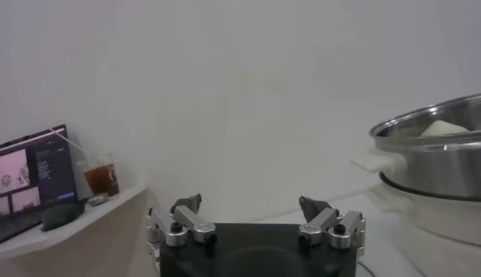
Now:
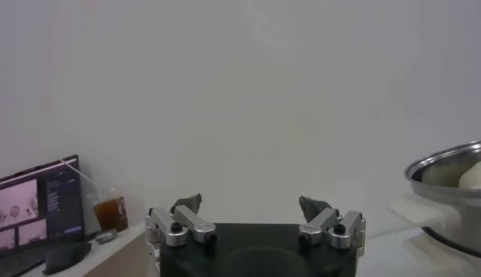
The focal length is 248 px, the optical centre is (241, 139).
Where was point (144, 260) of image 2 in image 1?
[134, 222]
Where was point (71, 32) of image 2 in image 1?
out of view
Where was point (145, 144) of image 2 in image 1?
[132, 113]
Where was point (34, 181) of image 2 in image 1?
[23, 150]
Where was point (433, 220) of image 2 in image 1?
[384, 166]
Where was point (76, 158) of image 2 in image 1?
[64, 128]
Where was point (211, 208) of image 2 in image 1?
[198, 173]
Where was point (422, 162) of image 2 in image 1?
[386, 124]
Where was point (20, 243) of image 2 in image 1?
[15, 210]
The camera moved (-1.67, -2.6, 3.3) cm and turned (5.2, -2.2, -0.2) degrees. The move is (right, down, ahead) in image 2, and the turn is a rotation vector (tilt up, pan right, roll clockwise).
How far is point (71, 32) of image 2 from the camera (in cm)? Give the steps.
Same point in image 1: out of view, so can't triangulate
Estimated depth ≈ 77.7 cm
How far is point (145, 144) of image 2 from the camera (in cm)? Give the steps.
Same point in image 1: (132, 113)
Lens distortion: small
Without the rotation = (132, 113) rotated by (-5.2, 2.2, 0.2) degrees = (144, 135)
Parallax in y = 135 - 144 = -9 px, too small to triangulate
Estimated depth ≈ 74.7 cm
